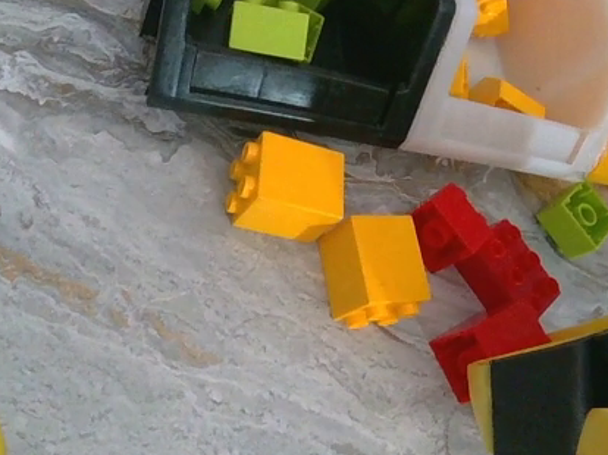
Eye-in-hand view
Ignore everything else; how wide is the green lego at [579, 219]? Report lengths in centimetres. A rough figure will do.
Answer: ~4cm
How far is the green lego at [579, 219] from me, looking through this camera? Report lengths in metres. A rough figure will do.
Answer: ~0.32m
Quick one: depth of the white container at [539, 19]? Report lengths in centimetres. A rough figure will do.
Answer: ~35cm
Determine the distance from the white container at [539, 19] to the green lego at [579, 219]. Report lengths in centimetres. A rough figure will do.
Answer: ~12cm
